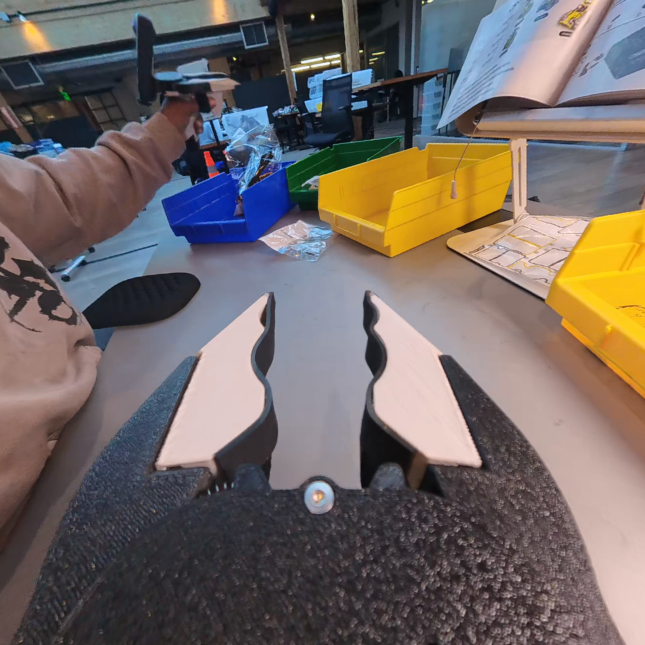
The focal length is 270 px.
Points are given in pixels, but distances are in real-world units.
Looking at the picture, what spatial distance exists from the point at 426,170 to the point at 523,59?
0.361 m

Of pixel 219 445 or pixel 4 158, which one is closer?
pixel 219 445

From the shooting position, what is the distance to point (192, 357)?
91mm

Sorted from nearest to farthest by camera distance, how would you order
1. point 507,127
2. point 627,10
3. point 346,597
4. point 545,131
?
point 346,597 < point 627,10 < point 545,131 < point 507,127

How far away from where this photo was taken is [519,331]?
0.896 feet

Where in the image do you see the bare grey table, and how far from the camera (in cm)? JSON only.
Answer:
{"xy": [314, 349], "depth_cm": 30.2}

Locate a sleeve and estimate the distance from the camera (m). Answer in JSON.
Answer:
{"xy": [87, 181], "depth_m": 0.452}

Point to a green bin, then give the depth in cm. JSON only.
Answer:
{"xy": [335, 157], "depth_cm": 83.4}

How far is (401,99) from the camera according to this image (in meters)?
4.775

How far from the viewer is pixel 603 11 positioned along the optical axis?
231 millimetres

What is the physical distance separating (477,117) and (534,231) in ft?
0.566

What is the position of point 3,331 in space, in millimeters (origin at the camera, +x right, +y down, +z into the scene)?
(-292, 8, 248)

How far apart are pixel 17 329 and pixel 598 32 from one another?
59.1 cm

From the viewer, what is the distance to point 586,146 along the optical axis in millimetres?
3085

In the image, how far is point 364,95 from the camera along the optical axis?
10.582 ft

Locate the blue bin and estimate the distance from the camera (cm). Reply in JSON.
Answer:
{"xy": [209, 209], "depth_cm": 70.2}

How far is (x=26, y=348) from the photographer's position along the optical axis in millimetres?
262

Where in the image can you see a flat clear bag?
(300, 239)

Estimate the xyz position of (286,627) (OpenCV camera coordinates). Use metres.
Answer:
(-0.005, 0.043, 0.038)

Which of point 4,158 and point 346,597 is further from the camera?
point 4,158

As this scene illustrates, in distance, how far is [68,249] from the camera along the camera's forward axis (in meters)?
0.457

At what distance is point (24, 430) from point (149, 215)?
4.762m

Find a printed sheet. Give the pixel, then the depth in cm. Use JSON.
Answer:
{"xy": [523, 244], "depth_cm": 37.1}
